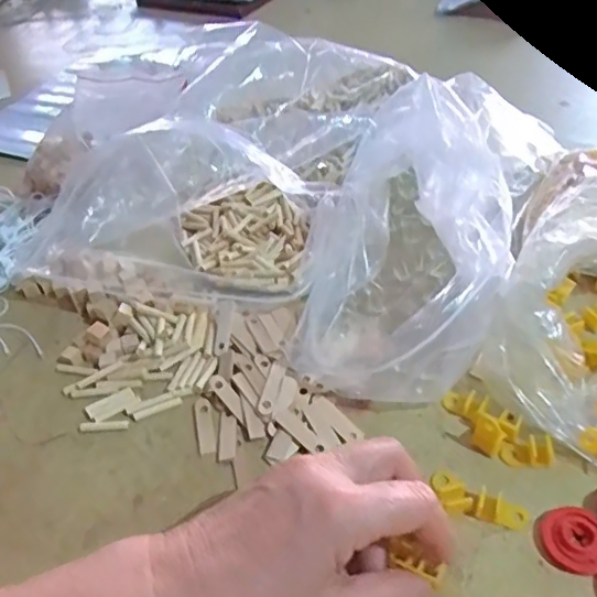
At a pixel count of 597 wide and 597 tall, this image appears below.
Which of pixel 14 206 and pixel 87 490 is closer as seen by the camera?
pixel 87 490

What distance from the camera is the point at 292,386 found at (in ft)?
1.272

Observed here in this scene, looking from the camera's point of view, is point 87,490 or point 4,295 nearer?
point 87,490

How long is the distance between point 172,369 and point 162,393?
18 mm

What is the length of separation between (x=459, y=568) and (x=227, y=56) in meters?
0.468

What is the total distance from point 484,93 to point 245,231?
24.0cm

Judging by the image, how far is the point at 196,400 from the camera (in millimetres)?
393

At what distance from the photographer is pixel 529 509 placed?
0.323 meters

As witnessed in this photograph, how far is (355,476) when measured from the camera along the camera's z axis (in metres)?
0.280

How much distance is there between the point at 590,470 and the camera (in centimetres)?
33.8

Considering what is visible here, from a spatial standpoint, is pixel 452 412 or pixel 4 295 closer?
pixel 452 412

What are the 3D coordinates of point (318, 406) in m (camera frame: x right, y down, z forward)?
(0.012, 0.065, 0.376)

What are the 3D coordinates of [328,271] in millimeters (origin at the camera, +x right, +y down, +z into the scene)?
(21, -19, 444)

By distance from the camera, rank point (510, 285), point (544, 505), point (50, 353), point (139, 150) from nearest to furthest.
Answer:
1. point (544, 505)
2. point (510, 285)
3. point (50, 353)
4. point (139, 150)

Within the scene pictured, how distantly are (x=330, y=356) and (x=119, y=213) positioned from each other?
226 mm

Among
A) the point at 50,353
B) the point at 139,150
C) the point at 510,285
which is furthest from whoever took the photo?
the point at 139,150

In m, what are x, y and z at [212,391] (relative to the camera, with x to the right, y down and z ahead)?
(-0.054, 0.058, 0.393)

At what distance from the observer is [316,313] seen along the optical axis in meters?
0.420

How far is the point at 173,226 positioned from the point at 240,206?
0.059 meters

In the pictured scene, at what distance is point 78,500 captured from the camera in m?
0.348

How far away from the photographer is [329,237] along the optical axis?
459 mm

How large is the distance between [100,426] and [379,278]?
218mm

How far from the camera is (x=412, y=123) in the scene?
1.435 ft
